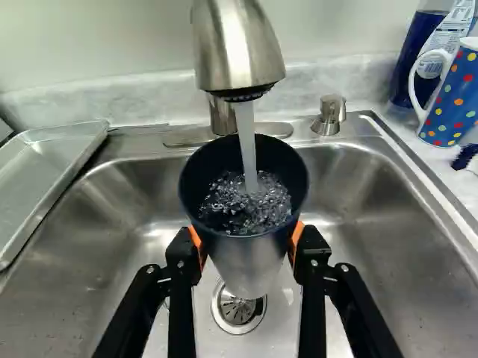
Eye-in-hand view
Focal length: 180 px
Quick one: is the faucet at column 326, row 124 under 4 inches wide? yes
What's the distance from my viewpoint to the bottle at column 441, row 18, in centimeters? 24.0 centimeters from the camera.
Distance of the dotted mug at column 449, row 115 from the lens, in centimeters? Estimated at 26.3 centimeters.
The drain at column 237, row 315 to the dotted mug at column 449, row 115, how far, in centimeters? Straight line: 49.4 centimeters.
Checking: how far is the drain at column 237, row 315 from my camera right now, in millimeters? It's 349 millimeters away.
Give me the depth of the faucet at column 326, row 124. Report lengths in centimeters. The depth is 33.1 centimeters.
